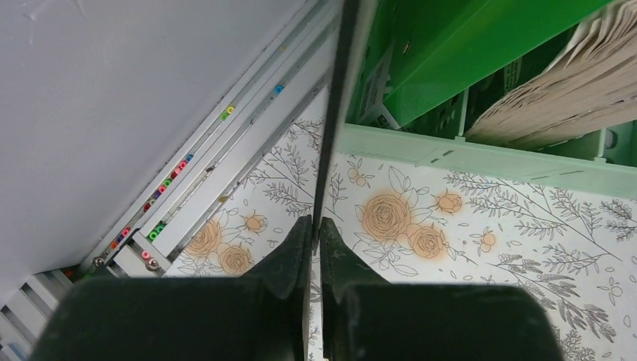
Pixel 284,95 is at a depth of 32.1 cm.
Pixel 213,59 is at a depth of 30.1 cm.
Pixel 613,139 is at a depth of 26.8 cm.
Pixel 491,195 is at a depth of 27.6 cm.
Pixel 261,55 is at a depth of 35.0 cm.
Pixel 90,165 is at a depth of 27.1 cm.
